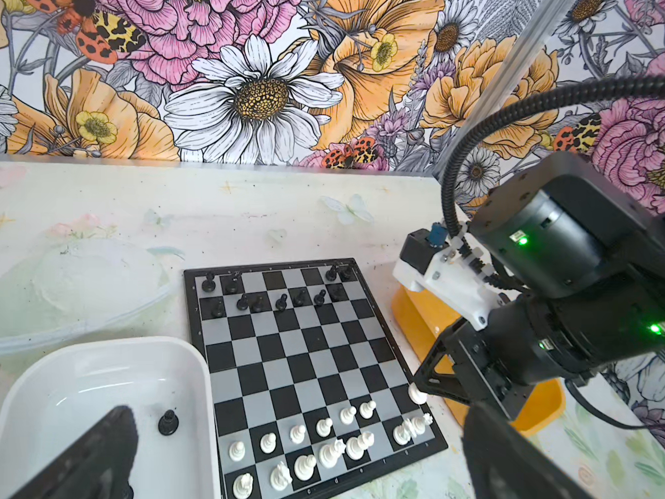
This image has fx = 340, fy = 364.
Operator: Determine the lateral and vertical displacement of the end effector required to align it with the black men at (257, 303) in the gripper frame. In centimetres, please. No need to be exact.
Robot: left by 6 centimeters, down by 19 centimeters
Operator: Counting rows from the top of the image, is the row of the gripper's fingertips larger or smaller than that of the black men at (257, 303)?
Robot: larger
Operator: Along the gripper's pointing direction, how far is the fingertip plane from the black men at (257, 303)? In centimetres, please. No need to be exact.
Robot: ~31 centimeters
